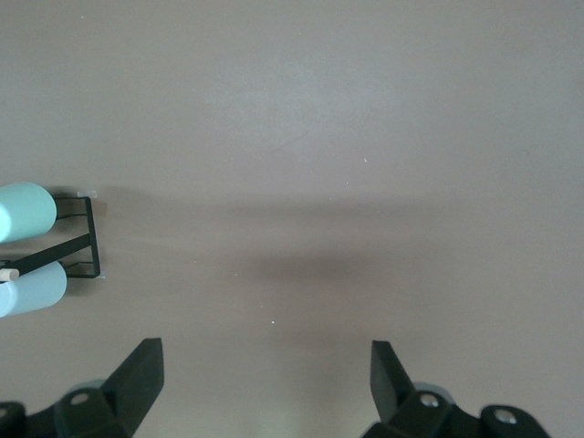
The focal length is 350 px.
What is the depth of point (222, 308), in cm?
58.1
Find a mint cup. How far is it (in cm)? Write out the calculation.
Location: (25, 212)
Opposite edges: (28, 182), (28, 237)
Span in pixels = 237 - 182 = 55 px
Physical span ≈ 7.2 cm
Distance = focal length · physical span / span in pixels = 350 · 7.2 / 55 = 45.8 cm
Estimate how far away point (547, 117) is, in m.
0.499
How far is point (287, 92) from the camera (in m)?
0.505
